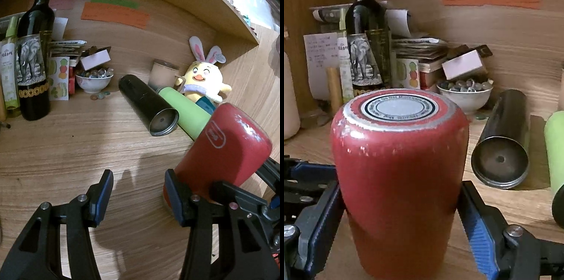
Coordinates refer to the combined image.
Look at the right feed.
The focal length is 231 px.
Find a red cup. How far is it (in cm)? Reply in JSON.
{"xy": [400, 191], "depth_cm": 8.5}
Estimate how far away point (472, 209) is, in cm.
9.3
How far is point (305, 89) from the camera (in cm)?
48.4
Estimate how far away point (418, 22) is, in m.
0.481
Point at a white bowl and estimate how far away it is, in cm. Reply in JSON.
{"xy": [465, 98], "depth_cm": 38.6}
